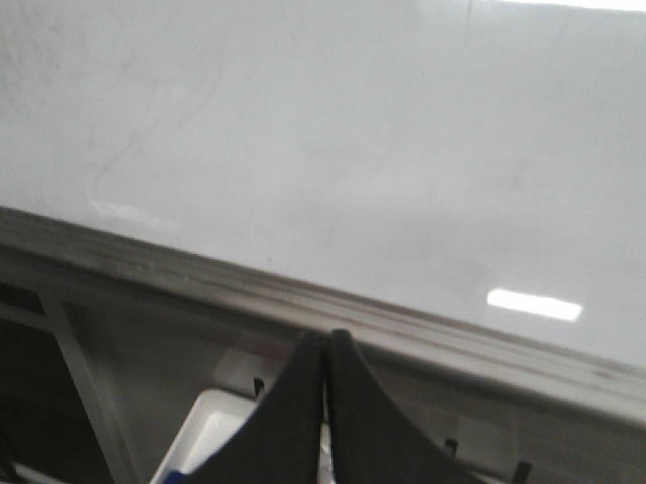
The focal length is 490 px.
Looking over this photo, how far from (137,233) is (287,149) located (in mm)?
80

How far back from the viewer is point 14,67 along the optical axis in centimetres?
25.1

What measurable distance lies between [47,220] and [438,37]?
0.196 meters

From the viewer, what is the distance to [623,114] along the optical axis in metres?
0.179

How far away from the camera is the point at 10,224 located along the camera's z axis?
0.241m

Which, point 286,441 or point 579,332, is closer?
point 286,441

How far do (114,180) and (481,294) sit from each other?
0.171 m

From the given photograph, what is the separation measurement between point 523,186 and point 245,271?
4.60 inches

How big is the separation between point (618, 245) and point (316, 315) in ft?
0.373

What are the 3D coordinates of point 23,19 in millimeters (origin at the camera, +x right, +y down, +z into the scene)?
(-153, -107, 251)

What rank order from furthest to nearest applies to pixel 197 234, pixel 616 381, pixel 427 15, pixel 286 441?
1. pixel 197 234
2. pixel 427 15
3. pixel 616 381
4. pixel 286 441

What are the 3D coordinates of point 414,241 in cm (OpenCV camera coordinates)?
(3.5, 0.4, 19.6)

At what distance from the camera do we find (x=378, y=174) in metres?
0.201

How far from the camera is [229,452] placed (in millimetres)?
68

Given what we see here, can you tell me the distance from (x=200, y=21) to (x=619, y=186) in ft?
0.609

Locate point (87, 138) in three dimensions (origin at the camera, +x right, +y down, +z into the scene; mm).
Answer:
(-114, -44, 237)

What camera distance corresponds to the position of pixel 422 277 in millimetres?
195

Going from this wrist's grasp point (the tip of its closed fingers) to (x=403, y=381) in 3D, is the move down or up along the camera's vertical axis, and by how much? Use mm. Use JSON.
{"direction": "down", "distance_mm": 31}

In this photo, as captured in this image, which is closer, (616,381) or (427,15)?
(616,381)

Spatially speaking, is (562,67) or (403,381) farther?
(403,381)

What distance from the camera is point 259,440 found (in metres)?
0.071

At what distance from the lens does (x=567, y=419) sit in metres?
0.186

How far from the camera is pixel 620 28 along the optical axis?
0.590 feet

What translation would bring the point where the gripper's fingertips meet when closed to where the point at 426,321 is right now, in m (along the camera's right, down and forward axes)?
(0.038, 0.003, 0.075)

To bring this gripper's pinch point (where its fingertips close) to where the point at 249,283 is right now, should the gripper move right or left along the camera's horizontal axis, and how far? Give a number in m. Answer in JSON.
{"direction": "left", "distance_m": 0.033}

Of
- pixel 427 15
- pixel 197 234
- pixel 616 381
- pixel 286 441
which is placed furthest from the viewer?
pixel 197 234

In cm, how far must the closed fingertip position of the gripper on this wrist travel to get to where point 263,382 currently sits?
21.3
